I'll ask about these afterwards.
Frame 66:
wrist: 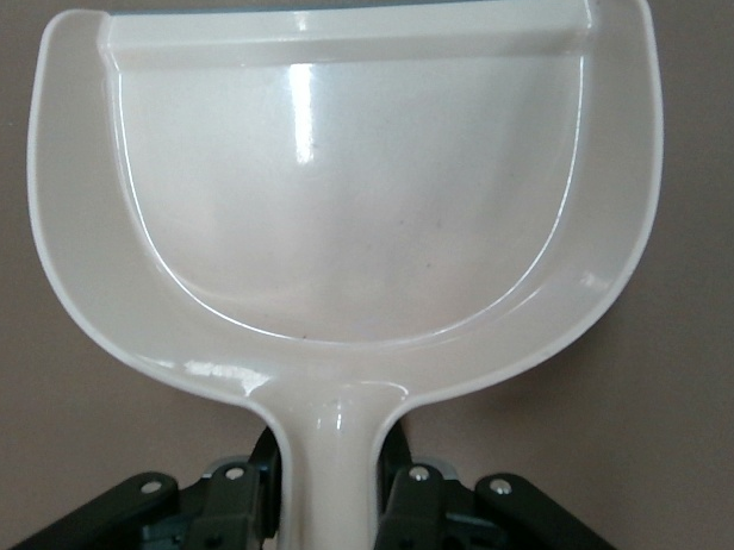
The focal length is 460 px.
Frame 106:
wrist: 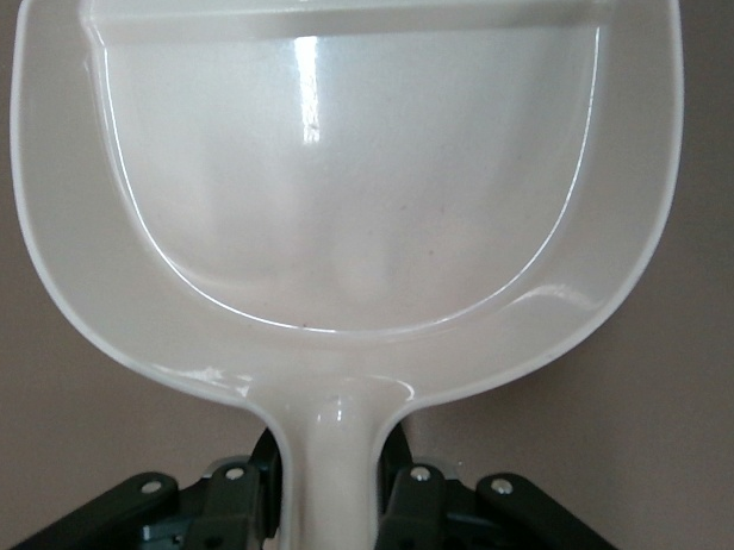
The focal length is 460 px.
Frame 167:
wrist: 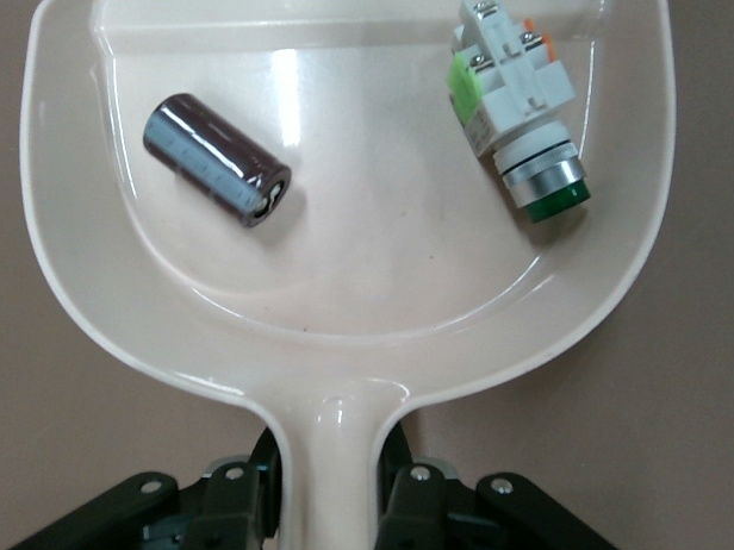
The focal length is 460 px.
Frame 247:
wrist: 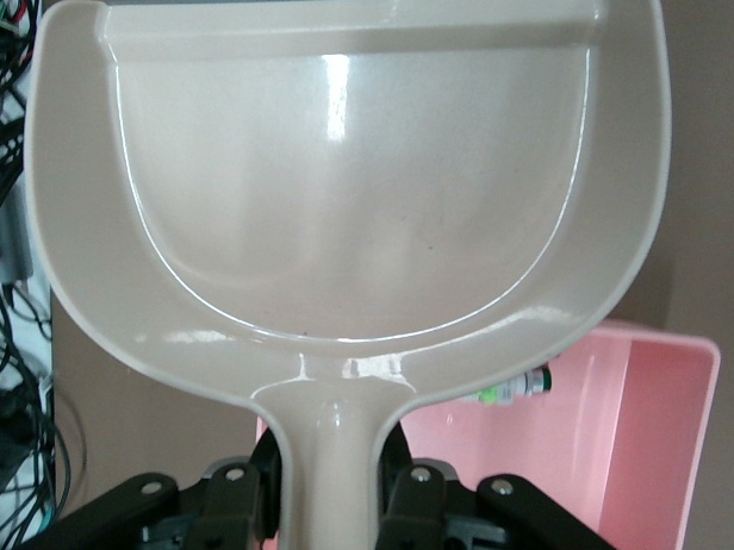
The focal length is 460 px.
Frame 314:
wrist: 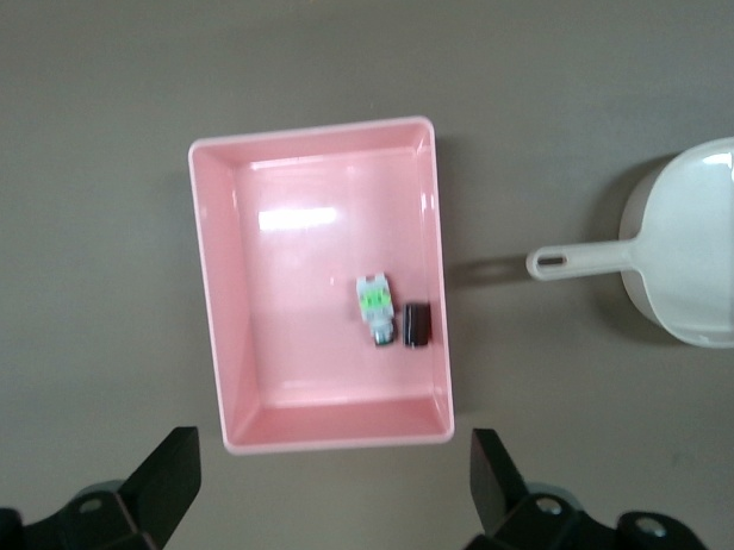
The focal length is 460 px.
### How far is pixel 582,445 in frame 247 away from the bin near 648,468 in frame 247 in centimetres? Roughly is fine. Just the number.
6

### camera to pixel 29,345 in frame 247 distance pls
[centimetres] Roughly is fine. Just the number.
48

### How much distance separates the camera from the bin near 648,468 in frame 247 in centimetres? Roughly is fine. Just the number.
37

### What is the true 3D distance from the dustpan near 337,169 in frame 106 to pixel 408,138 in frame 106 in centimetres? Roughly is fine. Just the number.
3

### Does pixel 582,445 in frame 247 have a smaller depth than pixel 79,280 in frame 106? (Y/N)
N

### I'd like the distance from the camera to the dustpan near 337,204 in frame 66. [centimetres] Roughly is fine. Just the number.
20

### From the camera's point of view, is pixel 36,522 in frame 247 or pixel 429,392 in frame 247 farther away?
pixel 36,522 in frame 247

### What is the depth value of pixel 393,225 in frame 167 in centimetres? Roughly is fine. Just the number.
20

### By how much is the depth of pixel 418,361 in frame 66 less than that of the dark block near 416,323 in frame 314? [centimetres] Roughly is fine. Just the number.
36

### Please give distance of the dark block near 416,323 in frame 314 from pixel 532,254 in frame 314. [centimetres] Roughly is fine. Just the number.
16

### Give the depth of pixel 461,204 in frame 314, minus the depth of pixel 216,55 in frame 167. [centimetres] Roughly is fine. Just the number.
34

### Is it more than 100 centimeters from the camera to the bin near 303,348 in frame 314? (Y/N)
N

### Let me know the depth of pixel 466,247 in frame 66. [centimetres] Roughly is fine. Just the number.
20

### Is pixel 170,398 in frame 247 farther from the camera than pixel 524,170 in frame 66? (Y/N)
Y

